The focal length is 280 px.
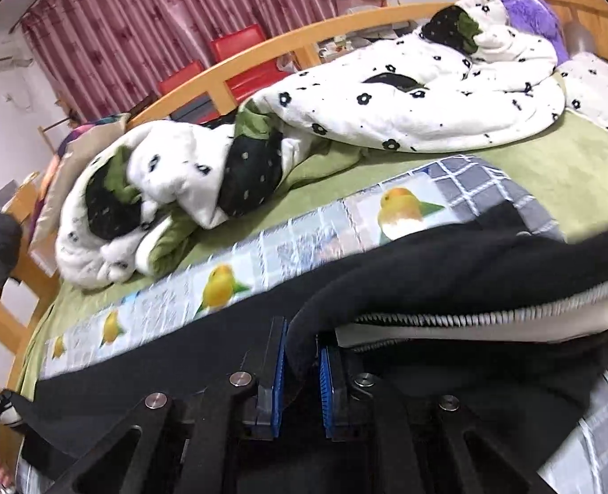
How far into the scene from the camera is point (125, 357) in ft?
1.018

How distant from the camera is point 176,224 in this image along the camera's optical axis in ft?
1.402

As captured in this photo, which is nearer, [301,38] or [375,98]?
[375,98]

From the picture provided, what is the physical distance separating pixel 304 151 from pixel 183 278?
0.948 ft

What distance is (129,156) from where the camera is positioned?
368 mm

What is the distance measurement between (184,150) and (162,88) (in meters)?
1.776

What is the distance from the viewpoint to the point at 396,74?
502 mm

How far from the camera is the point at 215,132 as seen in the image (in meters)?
0.431

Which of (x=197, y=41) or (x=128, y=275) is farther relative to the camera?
(x=197, y=41)

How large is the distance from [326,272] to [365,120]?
10.05 inches

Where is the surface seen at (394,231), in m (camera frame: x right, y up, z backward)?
(0.098, 0.017, -0.286)

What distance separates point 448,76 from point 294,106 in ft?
1.249

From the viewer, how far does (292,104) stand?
39.8cm

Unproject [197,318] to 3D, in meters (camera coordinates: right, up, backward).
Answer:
(-0.137, -0.090, -0.326)

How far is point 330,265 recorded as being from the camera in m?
0.278

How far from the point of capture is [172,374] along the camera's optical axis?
0.864 feet

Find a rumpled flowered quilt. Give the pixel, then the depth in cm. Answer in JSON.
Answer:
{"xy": [386, 100], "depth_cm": 37.6}

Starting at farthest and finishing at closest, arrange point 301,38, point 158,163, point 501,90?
point 301,38, point 501,90, point 158,163
